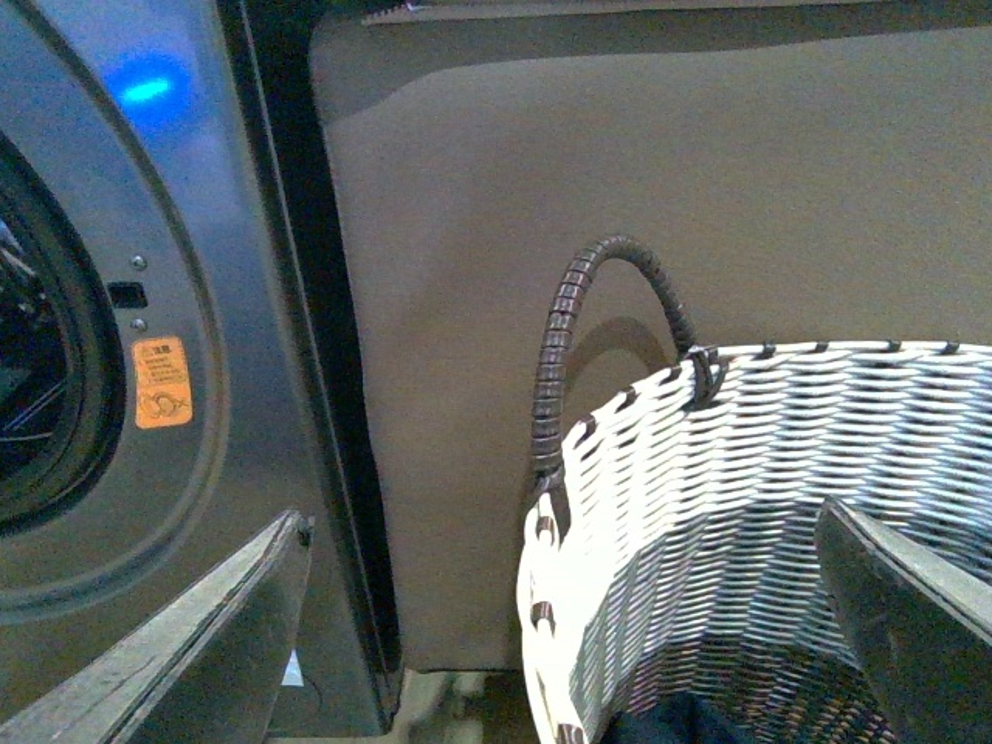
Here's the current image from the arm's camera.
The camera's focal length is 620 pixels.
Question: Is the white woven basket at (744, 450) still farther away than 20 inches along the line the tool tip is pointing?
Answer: no

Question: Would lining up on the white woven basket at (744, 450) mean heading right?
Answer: yes

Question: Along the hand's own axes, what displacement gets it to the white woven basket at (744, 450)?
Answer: 5.7 inches to the right, 6.3 inches down, 9.2 inches forward

